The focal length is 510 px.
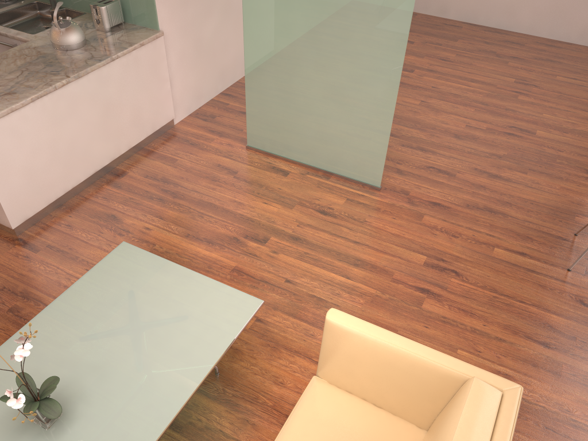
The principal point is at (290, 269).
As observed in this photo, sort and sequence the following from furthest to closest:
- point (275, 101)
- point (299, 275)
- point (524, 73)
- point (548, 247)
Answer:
point (524, 73), point (275, 101), point (548, 247), point (299, 275)

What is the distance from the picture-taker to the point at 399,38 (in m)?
3.44

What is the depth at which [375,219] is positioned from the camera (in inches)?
158

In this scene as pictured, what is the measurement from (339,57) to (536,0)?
4.61 metres

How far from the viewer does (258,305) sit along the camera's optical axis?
2601 mm

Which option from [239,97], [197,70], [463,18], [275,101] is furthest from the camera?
[463,18]

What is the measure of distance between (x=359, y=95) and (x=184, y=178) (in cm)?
160

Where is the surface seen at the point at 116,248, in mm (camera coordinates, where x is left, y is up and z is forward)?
(984, 121, 2875)

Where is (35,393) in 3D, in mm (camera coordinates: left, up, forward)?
(1021, -495, 2033)

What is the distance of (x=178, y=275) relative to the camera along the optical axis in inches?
108

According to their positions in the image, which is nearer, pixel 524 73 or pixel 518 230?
pixel 518 230

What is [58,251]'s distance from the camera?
365 cm

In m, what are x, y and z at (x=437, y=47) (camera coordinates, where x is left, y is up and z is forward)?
(-1.91, 2.88, 6.57)

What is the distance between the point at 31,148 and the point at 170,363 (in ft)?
7.19

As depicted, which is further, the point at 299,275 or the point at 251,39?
the point at 251,39

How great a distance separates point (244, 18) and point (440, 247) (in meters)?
2.30

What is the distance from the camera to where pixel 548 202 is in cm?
424

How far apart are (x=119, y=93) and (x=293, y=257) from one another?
201 centimetres

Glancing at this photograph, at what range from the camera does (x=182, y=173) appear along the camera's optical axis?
173 inches

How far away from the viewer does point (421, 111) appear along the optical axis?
209 inches

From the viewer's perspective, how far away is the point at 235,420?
2.75 meters

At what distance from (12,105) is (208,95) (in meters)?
2.32

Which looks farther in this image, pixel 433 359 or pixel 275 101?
pixel 275 101
